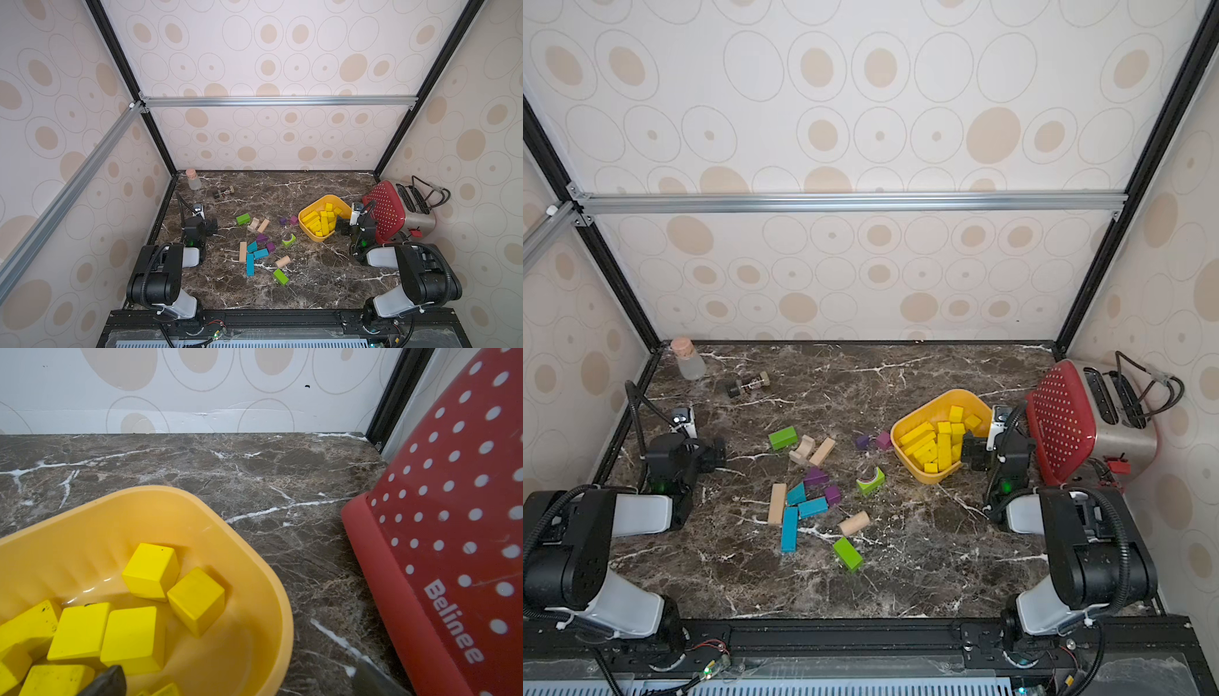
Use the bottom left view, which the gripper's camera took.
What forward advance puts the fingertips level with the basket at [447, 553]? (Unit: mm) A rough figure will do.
60 millimetres
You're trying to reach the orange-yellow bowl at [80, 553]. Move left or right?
left
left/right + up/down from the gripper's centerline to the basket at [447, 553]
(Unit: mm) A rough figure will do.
right 123 millimetres, up 21 millimetres
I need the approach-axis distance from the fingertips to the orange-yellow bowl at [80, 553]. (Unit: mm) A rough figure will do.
91 millimetres
